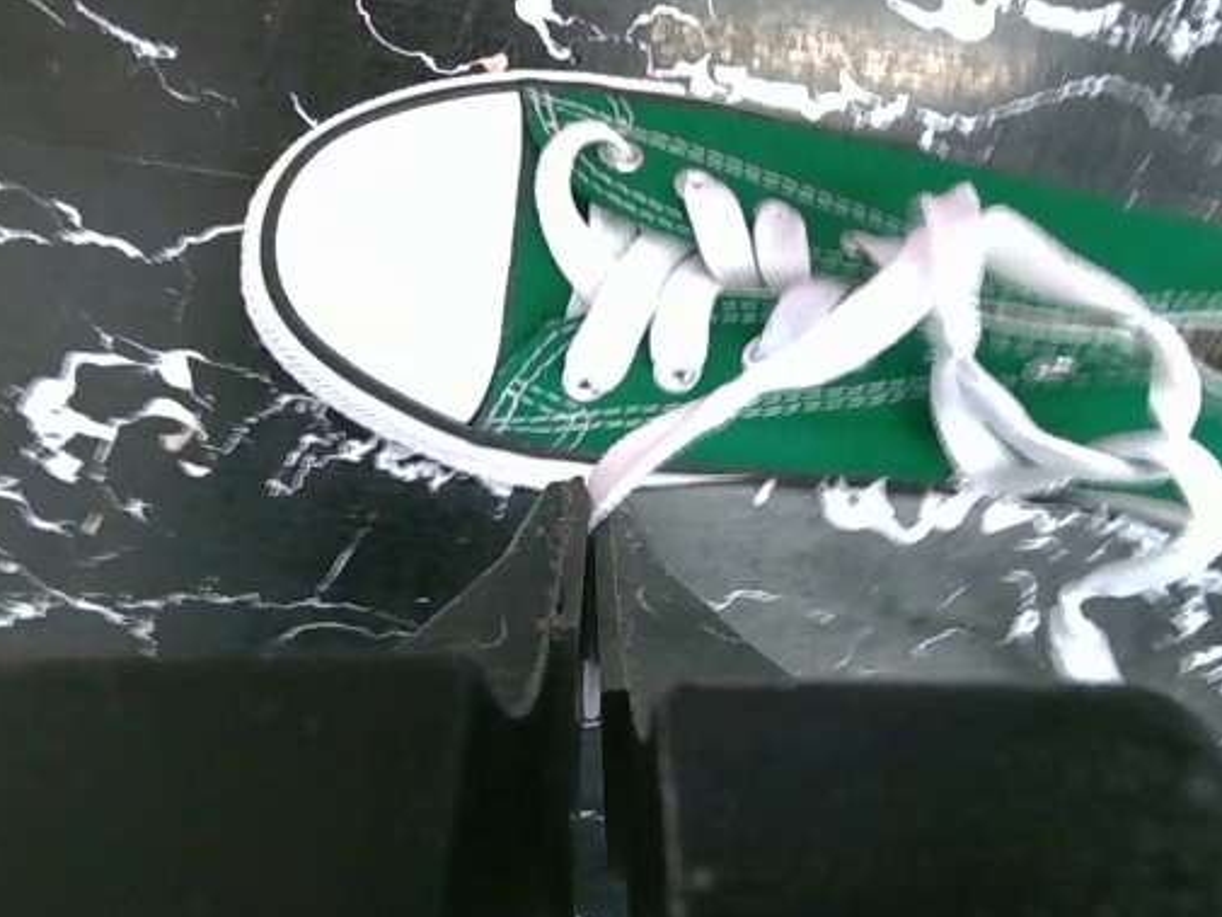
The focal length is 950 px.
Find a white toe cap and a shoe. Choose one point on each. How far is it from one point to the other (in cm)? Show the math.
White toe cap: at (395, 226), depth ≈ 18.7 cm
Shoe: at (540, 274), depth ≈ 18.5 cm
Gap across the image ≈ 3.1 cm
Depth gap = 18.7 - 18.5 = 0.2 cm
Distance = √(gap across the image² + depth gap²) = √(3.1² + 0.2²) = 3.1 cm
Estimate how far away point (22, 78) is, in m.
0.227
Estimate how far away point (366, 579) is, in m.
0.221
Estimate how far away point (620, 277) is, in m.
0.179
